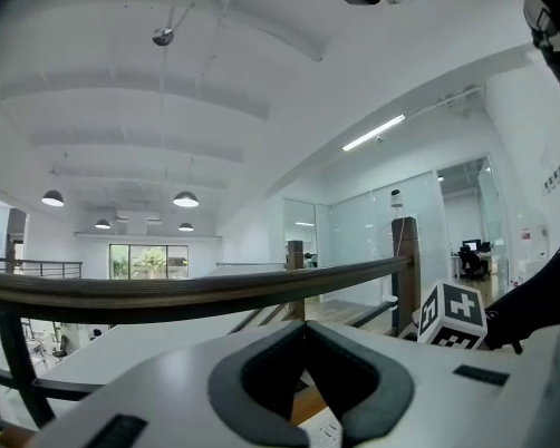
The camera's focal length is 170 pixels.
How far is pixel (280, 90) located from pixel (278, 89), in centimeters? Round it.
4 centimeters.
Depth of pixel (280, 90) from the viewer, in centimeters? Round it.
245 centimeters.
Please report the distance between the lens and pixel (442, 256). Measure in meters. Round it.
1.88 meters.
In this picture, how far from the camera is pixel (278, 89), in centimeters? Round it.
243 centimeters.
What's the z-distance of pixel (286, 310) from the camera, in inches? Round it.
79 inches.
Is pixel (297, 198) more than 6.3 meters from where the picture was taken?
No.
